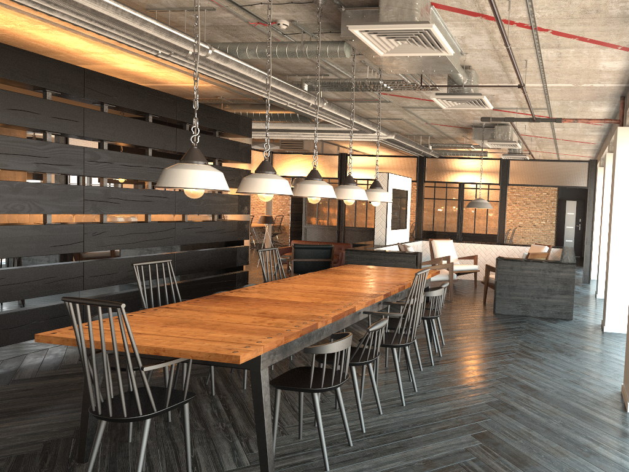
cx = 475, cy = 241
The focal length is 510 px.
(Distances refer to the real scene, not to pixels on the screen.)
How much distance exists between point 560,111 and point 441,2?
168 inches

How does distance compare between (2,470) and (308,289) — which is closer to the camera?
(2,470)

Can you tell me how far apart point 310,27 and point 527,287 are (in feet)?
14.7

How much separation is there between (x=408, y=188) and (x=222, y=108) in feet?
11.6

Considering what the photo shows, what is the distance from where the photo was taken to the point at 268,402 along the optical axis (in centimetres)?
268

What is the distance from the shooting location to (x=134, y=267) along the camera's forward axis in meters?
3.63

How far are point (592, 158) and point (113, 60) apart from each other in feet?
36.0

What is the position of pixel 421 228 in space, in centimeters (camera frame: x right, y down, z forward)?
(-129, -29, 1204)

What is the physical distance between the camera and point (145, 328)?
2.78 meters

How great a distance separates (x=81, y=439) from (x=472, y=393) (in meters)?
2.58

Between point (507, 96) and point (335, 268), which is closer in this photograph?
point (335, 268)

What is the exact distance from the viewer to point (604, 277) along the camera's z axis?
9421mm

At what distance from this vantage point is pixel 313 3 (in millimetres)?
4075

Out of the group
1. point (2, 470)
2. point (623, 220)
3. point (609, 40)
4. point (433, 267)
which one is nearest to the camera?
point (2, 470)

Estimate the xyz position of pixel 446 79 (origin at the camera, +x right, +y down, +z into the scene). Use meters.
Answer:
(-0.38, -1.98, 6.28)

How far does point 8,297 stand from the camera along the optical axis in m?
4.49

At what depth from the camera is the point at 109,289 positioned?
219 inches

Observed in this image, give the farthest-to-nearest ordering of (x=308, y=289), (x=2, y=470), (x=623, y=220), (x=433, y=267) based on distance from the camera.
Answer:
(x=433, y=267), (x=623, y=220), (x=308, y=289), (x=2, y=470)

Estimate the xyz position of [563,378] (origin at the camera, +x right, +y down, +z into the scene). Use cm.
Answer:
(81, 127, 471)

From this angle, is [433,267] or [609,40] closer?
[609,40]

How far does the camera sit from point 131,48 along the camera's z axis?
5548mm

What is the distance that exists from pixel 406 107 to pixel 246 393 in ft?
17.4

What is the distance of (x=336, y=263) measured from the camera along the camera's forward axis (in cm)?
1125
